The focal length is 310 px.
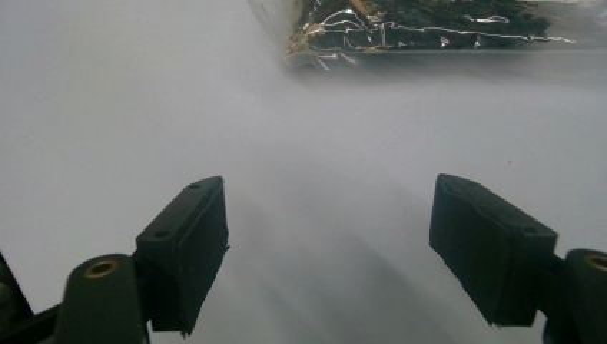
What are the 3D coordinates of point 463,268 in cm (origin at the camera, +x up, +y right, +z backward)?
(-2.5, 4.1, -7.9)

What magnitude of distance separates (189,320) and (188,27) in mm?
198

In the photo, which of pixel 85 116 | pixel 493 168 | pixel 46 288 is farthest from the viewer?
pixel 85 116

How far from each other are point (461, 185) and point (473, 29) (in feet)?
0.40

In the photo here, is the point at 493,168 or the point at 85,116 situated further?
the point at 85,116

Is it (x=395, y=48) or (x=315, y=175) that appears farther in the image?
(x=395, y=48)

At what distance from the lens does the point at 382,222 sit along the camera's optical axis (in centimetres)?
13.2

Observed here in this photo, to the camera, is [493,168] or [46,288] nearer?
[46,288]

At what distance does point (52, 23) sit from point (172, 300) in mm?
244

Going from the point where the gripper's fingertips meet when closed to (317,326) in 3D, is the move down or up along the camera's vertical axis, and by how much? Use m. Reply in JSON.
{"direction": "down", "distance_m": 0.049}

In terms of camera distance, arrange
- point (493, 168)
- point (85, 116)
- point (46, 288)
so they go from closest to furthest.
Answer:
1. point (46, 288)
2. point (493, 168)
3. point (85, 116)

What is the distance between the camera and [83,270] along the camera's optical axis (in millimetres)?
62

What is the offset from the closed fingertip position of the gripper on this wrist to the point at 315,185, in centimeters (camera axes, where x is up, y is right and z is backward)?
(0.0, -0.3, -3.0)

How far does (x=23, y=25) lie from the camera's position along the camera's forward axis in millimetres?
212

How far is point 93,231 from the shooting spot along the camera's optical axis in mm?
131

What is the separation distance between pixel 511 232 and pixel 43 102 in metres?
0.22

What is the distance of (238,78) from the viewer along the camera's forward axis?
0.593 feet

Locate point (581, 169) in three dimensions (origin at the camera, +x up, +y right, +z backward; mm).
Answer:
(1, 131, -145)

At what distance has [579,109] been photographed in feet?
0.54

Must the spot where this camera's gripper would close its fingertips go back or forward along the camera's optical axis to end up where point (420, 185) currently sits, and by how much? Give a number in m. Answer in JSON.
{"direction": "forward", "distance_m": 0.029}

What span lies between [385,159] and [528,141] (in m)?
0.07

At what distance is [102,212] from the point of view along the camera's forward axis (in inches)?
5.34

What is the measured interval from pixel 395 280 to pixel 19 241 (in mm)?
155

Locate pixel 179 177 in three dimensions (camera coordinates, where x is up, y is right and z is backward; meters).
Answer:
(-0.002, -0.058, -0.145)

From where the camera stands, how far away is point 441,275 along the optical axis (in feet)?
0.39

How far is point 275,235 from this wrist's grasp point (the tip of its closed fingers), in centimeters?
3.3

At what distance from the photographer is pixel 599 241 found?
126 mm
